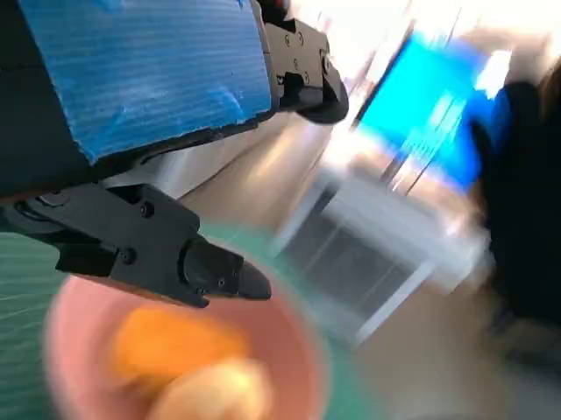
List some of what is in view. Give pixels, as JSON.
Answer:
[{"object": "bowl", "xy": [289, 341]}]

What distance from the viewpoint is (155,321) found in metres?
0.257

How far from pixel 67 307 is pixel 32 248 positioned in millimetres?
188

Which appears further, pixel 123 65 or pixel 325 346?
pixel 325 346

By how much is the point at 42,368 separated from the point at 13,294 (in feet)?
0.246

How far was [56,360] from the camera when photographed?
0.540 ft

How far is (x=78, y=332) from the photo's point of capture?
199 millimetres

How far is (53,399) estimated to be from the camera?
242 mm

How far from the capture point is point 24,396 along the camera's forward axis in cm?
23.5

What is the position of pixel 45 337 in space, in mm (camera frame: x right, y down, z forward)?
(-188, 101, 273)

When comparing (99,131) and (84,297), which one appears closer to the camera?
(99,131)

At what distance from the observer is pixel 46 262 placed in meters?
0.330

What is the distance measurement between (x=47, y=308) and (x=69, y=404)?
0.176m

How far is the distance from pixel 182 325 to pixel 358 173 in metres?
0.824

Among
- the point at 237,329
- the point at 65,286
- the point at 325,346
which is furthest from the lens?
the point at 325,346

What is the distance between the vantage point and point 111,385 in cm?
20.8

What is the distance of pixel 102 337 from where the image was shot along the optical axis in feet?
0.734

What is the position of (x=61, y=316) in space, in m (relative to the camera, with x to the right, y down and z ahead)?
(-0.117, 0.056, 0.184)
